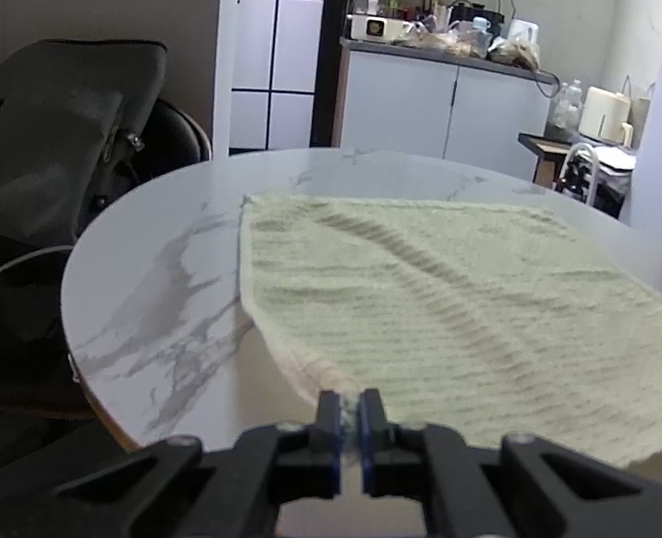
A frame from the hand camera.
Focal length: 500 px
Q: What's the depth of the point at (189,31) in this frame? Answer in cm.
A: The point at (189,31) sits about 83.7 centimetres away.
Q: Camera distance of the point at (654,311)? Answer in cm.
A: Roughly 32.2 centimetres from the viewpoint.
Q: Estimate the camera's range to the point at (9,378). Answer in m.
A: I'd say 0.570 metres.
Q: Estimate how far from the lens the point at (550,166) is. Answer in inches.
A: Maybe 66.5 inches.
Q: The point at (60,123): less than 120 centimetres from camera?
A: yes
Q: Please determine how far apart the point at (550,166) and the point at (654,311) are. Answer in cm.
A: 153.7 centimetres or so.
